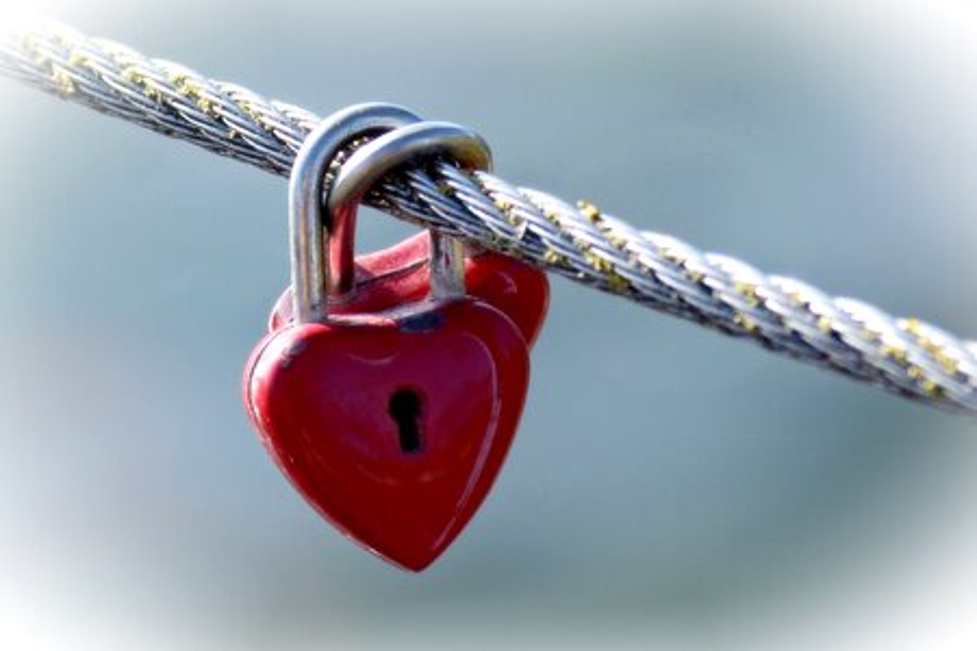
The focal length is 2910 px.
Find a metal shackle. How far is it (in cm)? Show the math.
Pixel: (352, 185)
Edges: (294, 313), (420, 122)
Apparent size = sqrt((420 - 294)^2 + (313 - 122)^2) = 229 px
Physical size: about 3.0 cm
Depth = focal length * physical size / apparent size = 2910 * 3.0 / 229 = 38.1 cm
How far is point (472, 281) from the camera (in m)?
0.406
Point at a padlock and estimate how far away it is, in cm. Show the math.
Pixel: (391, 365)
Edges: (357, 109), (413, 569)
Apparent size = sqrt((413 - 357)^2 + (569 - 109)^2) = 463 px
Physical size: about 6.2 cm
Depth = focal length * physical size / apparent size = 2910 * 6.2 / 463 = 39.0 cm
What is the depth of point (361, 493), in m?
0.389
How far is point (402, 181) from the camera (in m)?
0.378
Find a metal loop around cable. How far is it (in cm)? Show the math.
Pixel: (320, 224)
Edges: (298, 322), (357, 105)
Apparent size = sqrt((357 - 298)^2 + (322 - 105)^2) = 225 px
Physical size: about 2.9 cm
Depth = focal length * physical size / apparent size = 2910 * 2.9 / 225 = 37.5 cm
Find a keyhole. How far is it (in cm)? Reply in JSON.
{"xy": [407, 417], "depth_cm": 39.0}
